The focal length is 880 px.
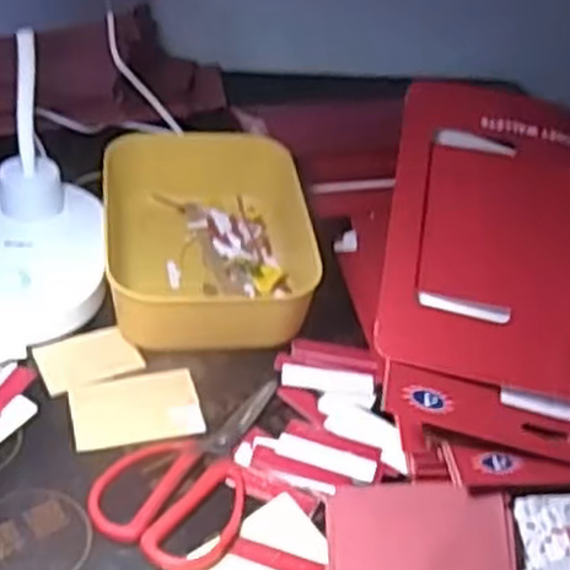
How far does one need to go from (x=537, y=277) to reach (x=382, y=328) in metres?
0.116

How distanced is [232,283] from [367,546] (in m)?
0.240

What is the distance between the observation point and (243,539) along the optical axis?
47.7cm

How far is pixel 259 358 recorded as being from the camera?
58.3 centimetres

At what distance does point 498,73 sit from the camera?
1090 mm

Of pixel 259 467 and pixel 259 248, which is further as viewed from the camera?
pixel 259 248

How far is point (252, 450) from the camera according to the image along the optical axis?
0.523 meters

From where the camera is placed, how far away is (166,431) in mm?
525

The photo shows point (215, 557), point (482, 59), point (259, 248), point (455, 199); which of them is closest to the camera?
point (215, 557)

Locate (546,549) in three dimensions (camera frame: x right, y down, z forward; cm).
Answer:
(13.9, 14.1, 46.4)

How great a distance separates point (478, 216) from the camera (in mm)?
562

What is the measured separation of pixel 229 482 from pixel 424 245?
0.603ft

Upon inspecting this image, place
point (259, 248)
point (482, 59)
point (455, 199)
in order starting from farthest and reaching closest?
point (482, 59), point (259, 248), point (455, 199)

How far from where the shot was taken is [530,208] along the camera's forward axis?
1.875 feet

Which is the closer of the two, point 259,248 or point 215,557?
point 215,557

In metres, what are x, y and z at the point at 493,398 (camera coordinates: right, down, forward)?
(0.117, 0.064, 0.493)

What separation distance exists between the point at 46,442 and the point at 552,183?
0.359 m

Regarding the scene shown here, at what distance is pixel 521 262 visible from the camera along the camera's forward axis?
54.8cm

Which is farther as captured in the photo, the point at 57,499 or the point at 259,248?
the point at 259,248

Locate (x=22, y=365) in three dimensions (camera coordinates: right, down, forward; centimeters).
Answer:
(-16.4, 5.1, 56.0)

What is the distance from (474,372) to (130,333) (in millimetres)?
221

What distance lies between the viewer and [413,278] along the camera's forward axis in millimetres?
520

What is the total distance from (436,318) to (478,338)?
2.7 cm
